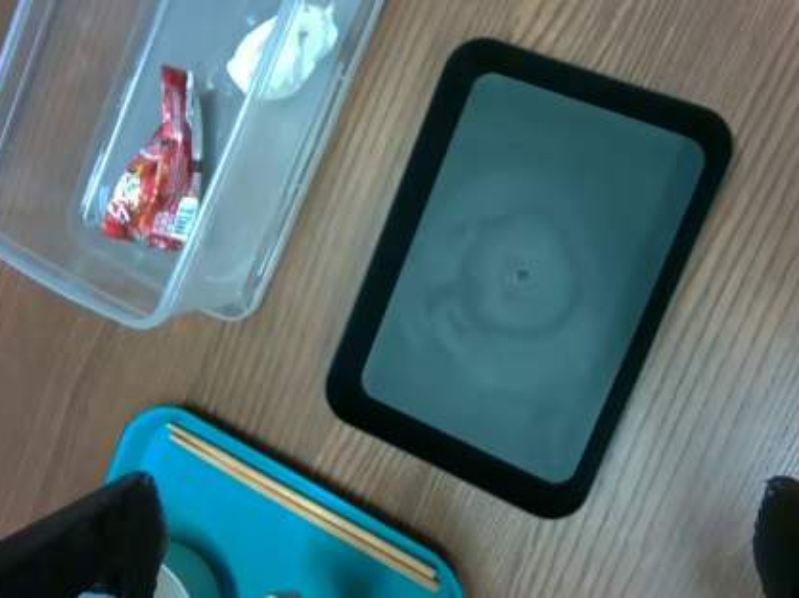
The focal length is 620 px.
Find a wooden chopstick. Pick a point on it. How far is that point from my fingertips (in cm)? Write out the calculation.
Where the fingertips would meet: at (455, 509), depth ≈ 9.5 cm
Wooden chopstick: at (190, 443), depth ≈ 48.8 cm
Ahead = object depth − fingertip depth = 48.8 − 9.5 = 39.3 cm
Right of the fingertips ≈ -20.9 cm
Down from the fingertips ≈ 9.3 cm
Distance = √(ahead² + right² + down²) = √(39.3² + (-20.9)² + 9.3²) = 45.5 cm
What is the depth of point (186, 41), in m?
0.487
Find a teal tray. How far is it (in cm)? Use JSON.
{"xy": [267, 552], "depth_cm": 47.7}
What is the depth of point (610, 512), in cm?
42.0
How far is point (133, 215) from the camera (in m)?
0.457
